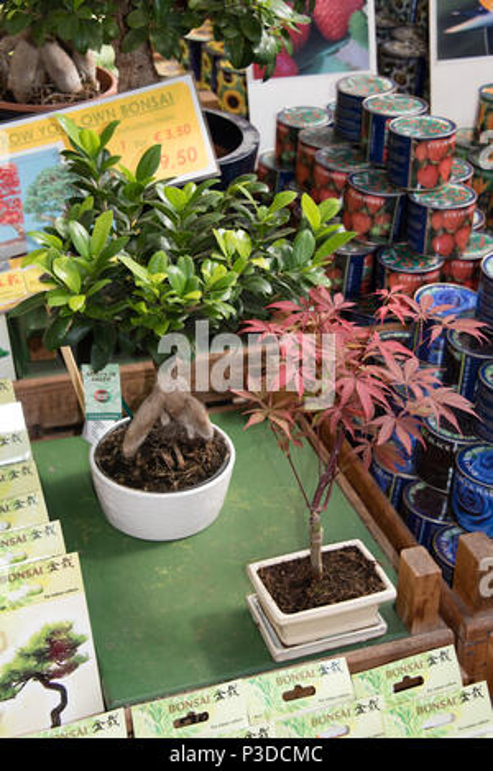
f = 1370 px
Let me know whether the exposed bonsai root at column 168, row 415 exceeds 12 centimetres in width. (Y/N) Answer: N.
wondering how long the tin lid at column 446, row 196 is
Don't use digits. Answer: Eight centimetres.
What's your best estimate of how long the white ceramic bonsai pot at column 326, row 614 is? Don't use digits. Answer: Thirteen centimetres.
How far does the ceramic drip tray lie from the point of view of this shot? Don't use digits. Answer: One hundred thirty-two centimetres.
